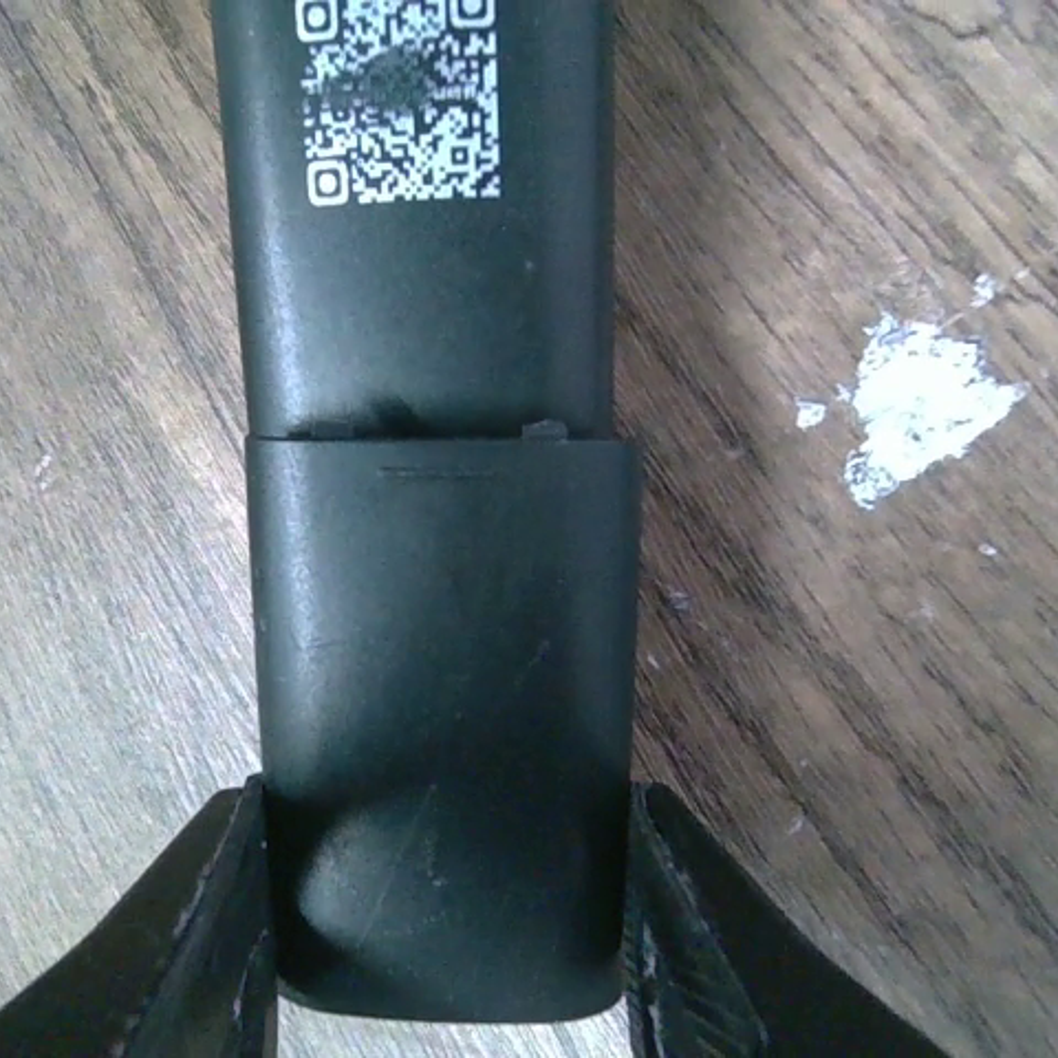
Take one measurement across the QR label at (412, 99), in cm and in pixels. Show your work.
Actual span ≈ 1.8 cm
Edge pixels: (305, 103), (496, 97)
Span in pixels = √((496 - 305)² + (103 - 97)²) = 191 px
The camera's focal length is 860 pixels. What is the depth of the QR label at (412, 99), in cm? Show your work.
Depth = focal length × actual span / span in pixels = 860 × 1.8 / 191 = 8.1 cm
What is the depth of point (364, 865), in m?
0.09
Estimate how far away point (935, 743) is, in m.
0.10
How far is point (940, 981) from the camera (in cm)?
9.6
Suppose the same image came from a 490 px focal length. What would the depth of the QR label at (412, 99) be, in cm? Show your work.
Depth = focal length × actual span / span in pixels = 490 × 1.8 / 191 = 4.6 cm
